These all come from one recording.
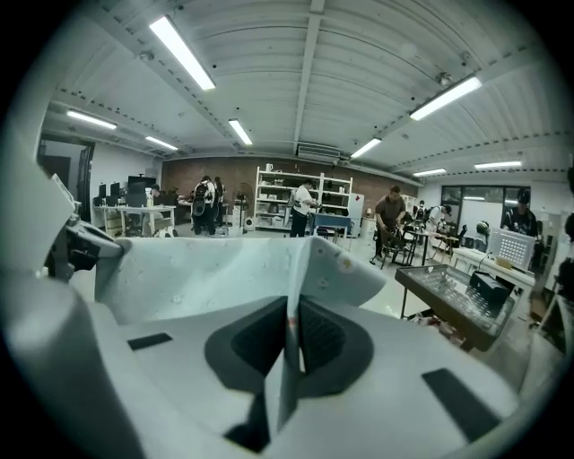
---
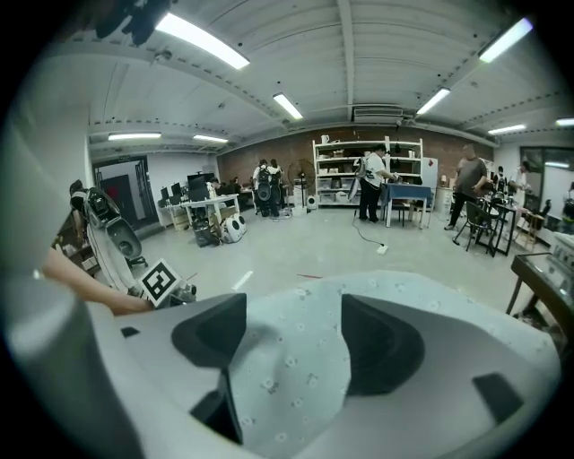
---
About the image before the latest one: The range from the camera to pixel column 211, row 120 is 241 cm.
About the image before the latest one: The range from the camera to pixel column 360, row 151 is 303 cm.
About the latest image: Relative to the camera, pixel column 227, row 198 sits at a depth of 238 cm.
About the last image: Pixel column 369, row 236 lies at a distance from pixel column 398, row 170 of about 297 cm.
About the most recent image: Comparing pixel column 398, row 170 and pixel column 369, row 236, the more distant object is pixel column 398, row 170.
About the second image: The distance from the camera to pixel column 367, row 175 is 221 cm.
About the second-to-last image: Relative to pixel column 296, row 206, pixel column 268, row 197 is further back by 137 cm.
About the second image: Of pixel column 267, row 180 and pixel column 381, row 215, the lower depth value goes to pixel column 381, row 215.
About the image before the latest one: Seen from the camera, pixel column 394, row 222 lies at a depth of 231 cm.
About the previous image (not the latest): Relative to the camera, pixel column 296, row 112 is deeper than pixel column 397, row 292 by 89 cm.
